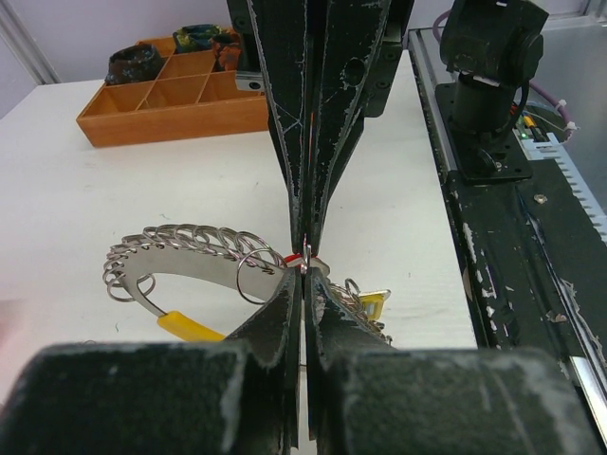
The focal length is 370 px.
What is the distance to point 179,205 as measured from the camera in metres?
0.426

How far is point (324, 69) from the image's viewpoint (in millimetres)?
130

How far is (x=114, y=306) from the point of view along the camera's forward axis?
1.126 feet

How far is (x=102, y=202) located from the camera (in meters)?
0.448

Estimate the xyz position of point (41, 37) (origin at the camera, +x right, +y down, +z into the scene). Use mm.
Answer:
(-509, -360, 696)

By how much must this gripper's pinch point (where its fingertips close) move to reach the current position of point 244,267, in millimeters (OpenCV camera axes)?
(-25, -2, 5)

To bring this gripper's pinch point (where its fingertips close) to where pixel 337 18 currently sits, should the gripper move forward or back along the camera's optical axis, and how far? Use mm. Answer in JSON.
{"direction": "back", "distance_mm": 30}

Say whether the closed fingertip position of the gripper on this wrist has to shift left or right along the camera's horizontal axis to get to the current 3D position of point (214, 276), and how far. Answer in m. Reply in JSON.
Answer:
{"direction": "left", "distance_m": 0.039}

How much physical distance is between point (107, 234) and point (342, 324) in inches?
15.64

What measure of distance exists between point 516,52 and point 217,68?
0.400m

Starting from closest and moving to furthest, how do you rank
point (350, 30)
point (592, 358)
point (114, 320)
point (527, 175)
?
1. point (350, 30)
2. point (592, 358)
3. point (114, 320)
4. point (527, 175)

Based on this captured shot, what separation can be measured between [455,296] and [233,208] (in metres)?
0.243

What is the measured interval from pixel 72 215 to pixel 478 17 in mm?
484

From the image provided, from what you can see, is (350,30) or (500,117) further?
(500,117)

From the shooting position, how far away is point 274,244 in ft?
1.210

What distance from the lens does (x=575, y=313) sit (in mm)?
280

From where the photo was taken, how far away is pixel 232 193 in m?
0.427

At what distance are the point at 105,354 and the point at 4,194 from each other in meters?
0.596

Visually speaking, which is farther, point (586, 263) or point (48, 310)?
point (48, 310)

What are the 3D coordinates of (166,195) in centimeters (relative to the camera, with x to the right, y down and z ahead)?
(-17.1, -3.7, 44.1)

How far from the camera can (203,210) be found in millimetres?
415

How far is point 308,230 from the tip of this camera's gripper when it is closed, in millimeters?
20

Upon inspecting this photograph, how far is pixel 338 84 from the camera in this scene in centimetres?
13.3

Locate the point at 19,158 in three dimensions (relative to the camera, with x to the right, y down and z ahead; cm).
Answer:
(-42.6, -10.0, 53.8)

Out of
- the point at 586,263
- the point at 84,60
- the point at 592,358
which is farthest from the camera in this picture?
the point at 84,60

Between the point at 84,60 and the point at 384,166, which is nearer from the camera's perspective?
the point at 384,166

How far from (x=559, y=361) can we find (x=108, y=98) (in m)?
0.632
